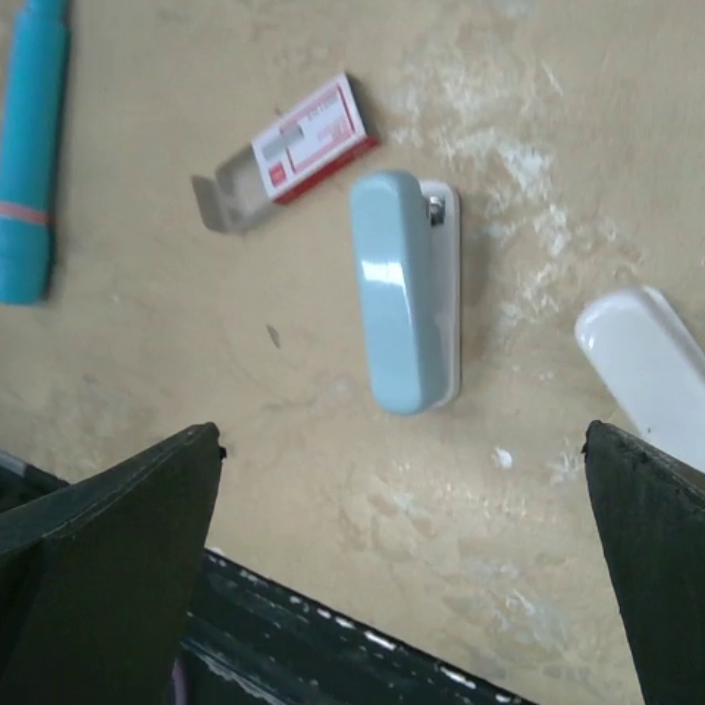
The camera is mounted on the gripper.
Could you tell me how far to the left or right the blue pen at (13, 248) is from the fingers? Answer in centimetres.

Left 26.9 cm.

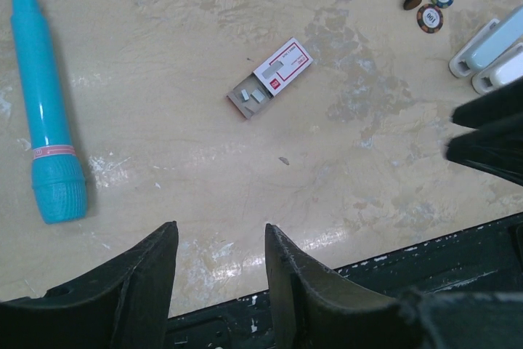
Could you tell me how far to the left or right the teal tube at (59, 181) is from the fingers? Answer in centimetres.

Left 15.3 cm.

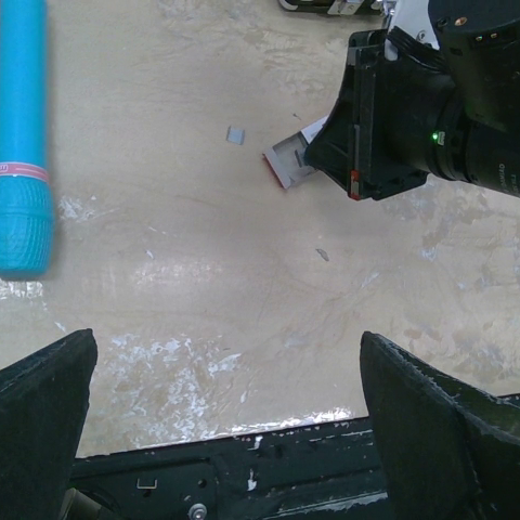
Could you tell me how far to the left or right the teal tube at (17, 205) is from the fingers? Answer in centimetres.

Left 13.9 cm.

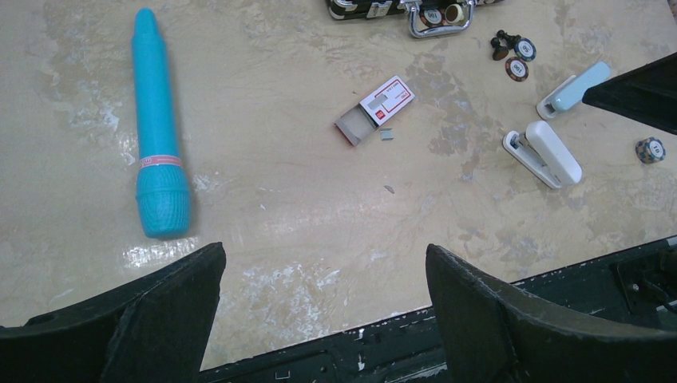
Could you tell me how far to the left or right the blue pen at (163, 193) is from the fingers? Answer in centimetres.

Left 14.9 cm.

